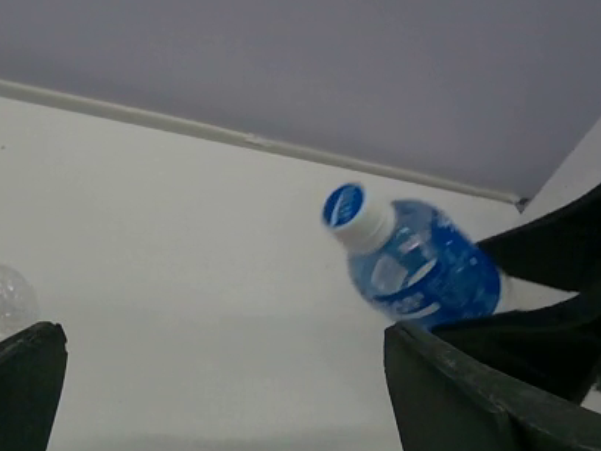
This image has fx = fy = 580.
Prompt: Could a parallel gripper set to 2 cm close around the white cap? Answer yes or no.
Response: no

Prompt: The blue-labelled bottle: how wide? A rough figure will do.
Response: around 6 cm

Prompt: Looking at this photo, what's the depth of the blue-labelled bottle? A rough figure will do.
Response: around 30 cm

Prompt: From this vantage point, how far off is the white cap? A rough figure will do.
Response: around 29 cm

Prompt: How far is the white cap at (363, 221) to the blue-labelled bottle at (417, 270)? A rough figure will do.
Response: around 4 cm

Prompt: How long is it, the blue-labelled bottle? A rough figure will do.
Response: around 10 cm

